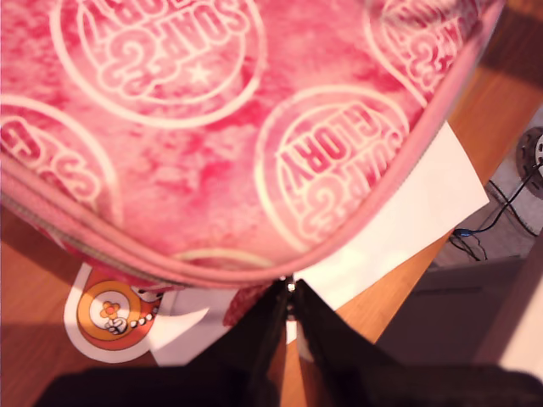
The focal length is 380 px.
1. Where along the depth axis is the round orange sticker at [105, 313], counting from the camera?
approximately 17.5 centimetres
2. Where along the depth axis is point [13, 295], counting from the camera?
approximately 16.8 centimetres
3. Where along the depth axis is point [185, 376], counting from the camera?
approximately 5.7 centimetres
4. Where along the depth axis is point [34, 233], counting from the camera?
approximately 17.3 centimetres
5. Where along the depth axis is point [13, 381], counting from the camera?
approximately 16.3 centimetres
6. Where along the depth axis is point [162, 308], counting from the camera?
approximately 18.2 centimetres
